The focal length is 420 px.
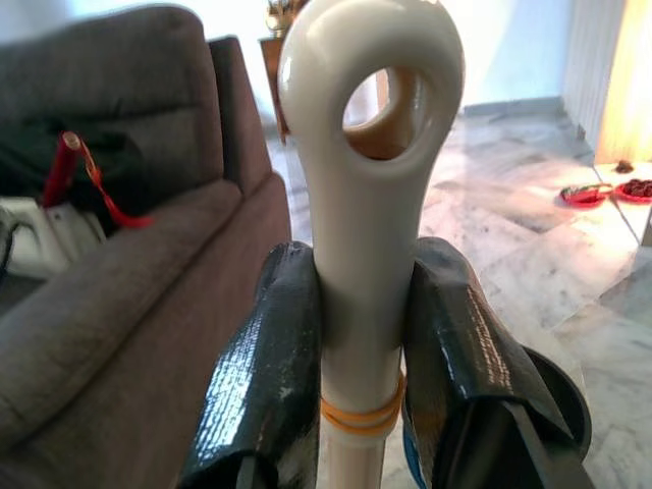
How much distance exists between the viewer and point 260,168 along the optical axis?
3.442 ft

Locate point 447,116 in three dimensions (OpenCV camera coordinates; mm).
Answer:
(19, -20, 65)

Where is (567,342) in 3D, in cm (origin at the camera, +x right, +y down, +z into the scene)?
(59.3, 25.0, 102.2)

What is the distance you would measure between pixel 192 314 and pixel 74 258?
10.65 inches

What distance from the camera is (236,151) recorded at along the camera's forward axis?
969 mm

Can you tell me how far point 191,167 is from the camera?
0.893 m

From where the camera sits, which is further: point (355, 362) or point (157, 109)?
point (157, 109)

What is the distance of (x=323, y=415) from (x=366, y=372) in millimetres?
15

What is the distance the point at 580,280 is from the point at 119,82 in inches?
51.13

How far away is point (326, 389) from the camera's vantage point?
0.315 ft

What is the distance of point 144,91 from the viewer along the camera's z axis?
0.864 meters

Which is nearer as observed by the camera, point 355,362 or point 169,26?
point 355,362

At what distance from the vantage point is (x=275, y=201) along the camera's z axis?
1101 millimetres

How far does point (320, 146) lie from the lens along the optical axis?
6.3 cm

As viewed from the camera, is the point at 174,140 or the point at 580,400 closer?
the point at 580,400

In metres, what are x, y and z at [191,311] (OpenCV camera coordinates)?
(-0.270, 0.136, 0.814)

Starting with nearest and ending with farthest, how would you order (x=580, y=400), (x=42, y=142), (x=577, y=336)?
(x=580, y=400)
(x=42, y=142)
(x=577, y=336)

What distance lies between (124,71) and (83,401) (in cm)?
65.4

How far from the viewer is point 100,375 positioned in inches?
22.14

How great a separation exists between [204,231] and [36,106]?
506mm

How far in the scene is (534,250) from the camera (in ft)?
4.468

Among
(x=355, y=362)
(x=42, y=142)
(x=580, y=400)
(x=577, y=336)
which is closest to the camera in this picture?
(x=355, y=362)

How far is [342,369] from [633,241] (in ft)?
5.112
